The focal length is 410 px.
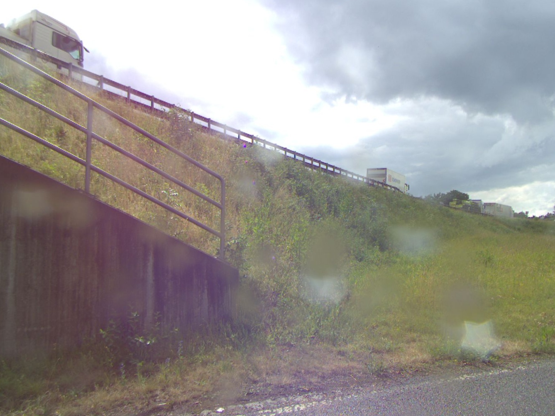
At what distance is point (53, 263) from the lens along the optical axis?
15.7ft

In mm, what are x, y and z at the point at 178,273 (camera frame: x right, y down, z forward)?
(-1335, 844, 5450)

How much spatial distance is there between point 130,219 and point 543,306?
7.31 metres

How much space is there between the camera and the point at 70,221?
16.1 ft

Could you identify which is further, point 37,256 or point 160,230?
point 160,230

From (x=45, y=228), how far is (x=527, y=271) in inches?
472

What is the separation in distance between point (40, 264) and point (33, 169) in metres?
1.60

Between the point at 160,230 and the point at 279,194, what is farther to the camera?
the point at 279,194

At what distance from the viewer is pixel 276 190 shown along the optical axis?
15171 millimetres

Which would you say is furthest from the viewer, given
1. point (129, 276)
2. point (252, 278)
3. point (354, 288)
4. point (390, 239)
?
point (390, 239)

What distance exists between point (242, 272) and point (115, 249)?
235cm

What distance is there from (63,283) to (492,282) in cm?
911

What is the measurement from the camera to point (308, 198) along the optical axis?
56.0 feet

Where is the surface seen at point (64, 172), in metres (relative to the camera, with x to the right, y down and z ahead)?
(-3.43, -0.55, 6.47)

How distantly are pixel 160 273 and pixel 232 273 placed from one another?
1.06 m

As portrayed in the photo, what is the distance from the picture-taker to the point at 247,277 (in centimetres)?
694

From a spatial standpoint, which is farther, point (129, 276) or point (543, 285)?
point (543, 285)

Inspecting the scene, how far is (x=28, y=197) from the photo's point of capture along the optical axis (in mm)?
4679

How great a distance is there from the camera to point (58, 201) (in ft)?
15.9

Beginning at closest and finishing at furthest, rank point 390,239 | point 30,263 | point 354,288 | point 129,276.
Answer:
point 30,263 → point 129,276 → point 354,288 → point 390,239

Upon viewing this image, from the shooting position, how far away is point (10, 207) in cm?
457

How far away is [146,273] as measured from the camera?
5259 millimetres

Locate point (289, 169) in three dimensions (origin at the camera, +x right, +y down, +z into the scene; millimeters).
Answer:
(471, -1543, 17362)
